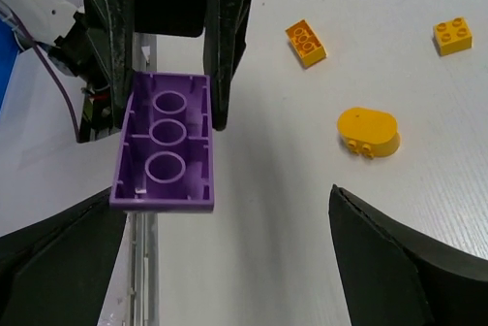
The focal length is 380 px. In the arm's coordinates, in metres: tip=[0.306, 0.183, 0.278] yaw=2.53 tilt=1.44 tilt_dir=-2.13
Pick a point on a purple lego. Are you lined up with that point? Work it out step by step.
Purple lego: at (166, 142)
Where the gripper would land if lowered straight down: (227, 196)
Gap right in the image ≈ -0.016 m
Gap up in the image ≈ 0.016 m
Image right, in the arm's axes = (cos(yaw), sin(yaw)) = (cos(2.53), sin(2.53)) = (-0.819, 0.574)
Image up, in the arm's axes = (-sin(yaw), cos(yaw)) = (-0.574, -0.819)
Move = gap right * image right + gap up * image up = -0.016 * (-0.819, 0.574) + 0.016 * (-0.574, -0.819) = (0.004, -0.022) m
Goal = tip + move = (0.306, 0.183) + (0.004, -0.022) = (0.310, 0.161) m
Length of the move = sqrt(0.004^2 + (-0.022)^2) = 0.022 m
Lined up (within 0.02 m)? 0.022 >= 0.02, so no
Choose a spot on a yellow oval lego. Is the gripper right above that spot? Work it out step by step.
Yellow oval lego: at (369, 131)
Where the gripper would land if lowered straight down: (227, 196)
Gap right in the image ≈ 0.051 m
Gap up in the image ≈ 0.162 m
Image right, in the arm's axes = (cos(yaw), sin(yaw)) = (cos(2.53), sin(2.53)) = (-0.819, 0.574)
Image up, in the arm's axes = (-sin(yaw), cos(yaw)) = (-0.574, -0.819)
Move = gap right * image right + gap up * image up = 0.051 * (-0.819, 0.574) + 0.162 * (-0.574, -0.819) = (-0.135, -0.103) m
Goal = tip + move = (0.306, 0.183) + (-0.135, -0.103) = (0.171, 0.080) m
Length of the move = sqrt((-0.135)^2 + (-0.103)^2) = 0.170 m
Lined up (within 0.02 m)? 0.170 >= 0.02, so no
